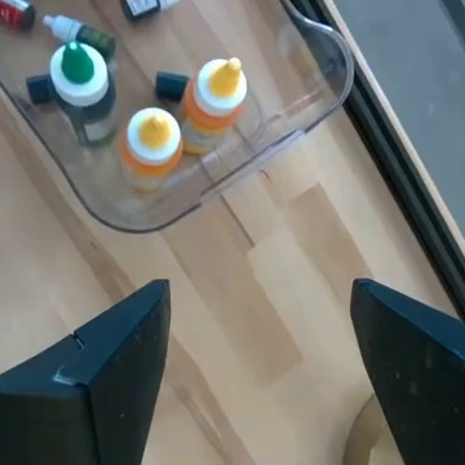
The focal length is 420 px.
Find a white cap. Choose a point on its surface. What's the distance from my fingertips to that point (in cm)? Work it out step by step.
Where the fingertips would meet: at (272, 304), depth ~ 10.9 cm
White cap: at (65, 26), depth ~ 29.1 cm
Forward = object depth - fingertip depth = 29.1 - 10.9 = 18.2 cm
Right of the fingertips ~ -12.7 cm
Down from the fingertips ~ -16.3 cm
Straight-line distance = sqrt(forward**2 + right**2 + down**2) = sqrt(18.2**2 + (-12.7)**2 + (-16.3)**2) = 27.5 cm
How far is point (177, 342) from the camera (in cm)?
31.1
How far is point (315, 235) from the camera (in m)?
0.343
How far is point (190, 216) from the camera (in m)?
0.317
